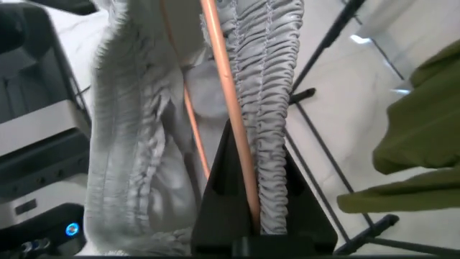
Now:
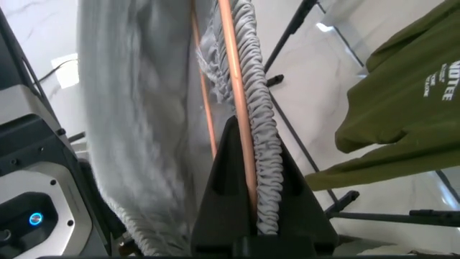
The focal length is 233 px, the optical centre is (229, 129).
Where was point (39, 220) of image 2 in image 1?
[75, 231]
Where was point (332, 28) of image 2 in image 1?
[368, 40]
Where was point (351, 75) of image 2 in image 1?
[389, 90]
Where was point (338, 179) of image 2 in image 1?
[376, 203]
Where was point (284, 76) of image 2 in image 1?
[316, 90]
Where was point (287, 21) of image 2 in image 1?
[322, 35]
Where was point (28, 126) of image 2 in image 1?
[70, 139]
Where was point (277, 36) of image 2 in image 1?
[310, 49]
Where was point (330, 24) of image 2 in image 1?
[367, 35]
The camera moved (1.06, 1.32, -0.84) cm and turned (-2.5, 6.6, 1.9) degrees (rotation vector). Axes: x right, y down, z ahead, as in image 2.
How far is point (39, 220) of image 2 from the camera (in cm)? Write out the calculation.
Match in image 1: (75, 231)
Lens distortion: too large to triangulate
Depth ~ 31.4 cm
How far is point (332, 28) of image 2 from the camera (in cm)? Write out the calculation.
Match in image 1: (368, 40)
Lens distortion: small
Without the rotation = (368, 40) rotated by (2.5, -6.6, -1.9) degrees = (333, 30)
Parallax in y = 30 - 28 = 2 px, too small to triangulate
Depth ~ 151.9 cm
